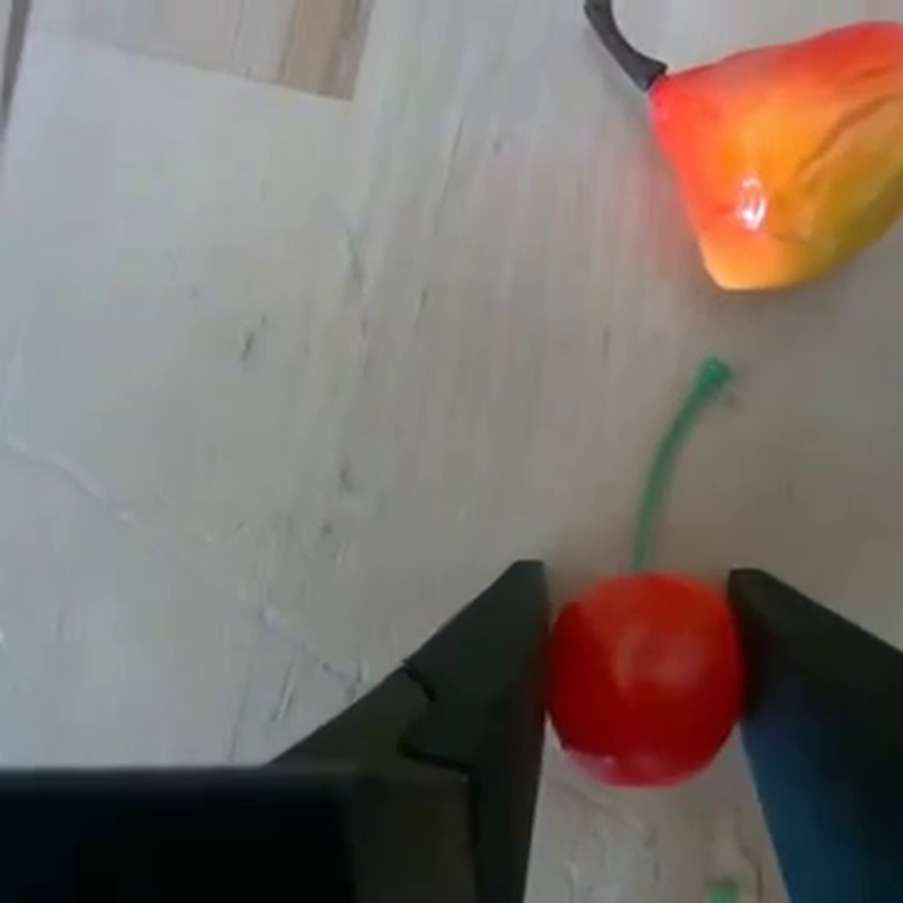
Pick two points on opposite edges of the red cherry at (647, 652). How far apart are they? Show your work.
Physical span: about 2.4 cm
Endpoints: (647, 573), (647, 786)
Apparent span = 786 - 573 = 213 px
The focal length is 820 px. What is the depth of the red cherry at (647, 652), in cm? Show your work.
Distance from the camera = focal length * physical span / apparent span = 820 * 2.4 / 213 = 9.2 cm
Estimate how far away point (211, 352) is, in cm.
10.5
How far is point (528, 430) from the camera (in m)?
0.11
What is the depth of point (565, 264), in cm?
10.6
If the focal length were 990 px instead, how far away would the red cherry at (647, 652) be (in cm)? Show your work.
Distance from the camera = focal length * physical span / apparent span = 990 * 2.4 / 213 = 11.2 cm
